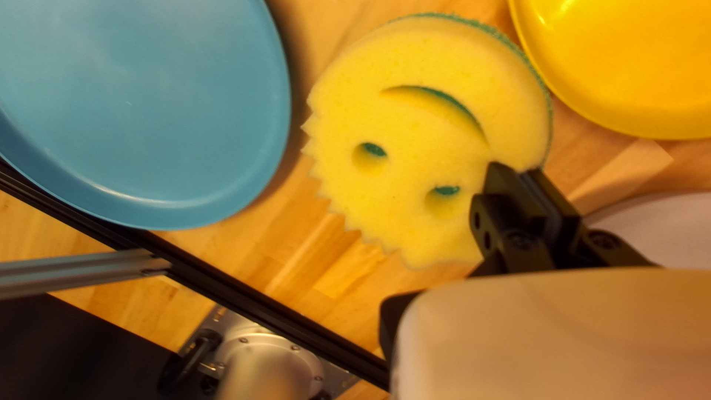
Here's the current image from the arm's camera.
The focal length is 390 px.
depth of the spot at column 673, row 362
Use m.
0.061 metres.
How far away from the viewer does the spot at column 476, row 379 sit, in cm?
6.2 centimetres.
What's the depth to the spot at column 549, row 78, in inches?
9.9 inches.
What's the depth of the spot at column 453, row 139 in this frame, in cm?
14.3 centimetres.
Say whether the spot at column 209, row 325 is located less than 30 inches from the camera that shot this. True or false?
True.
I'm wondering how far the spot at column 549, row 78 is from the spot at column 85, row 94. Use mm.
332 millimetres.
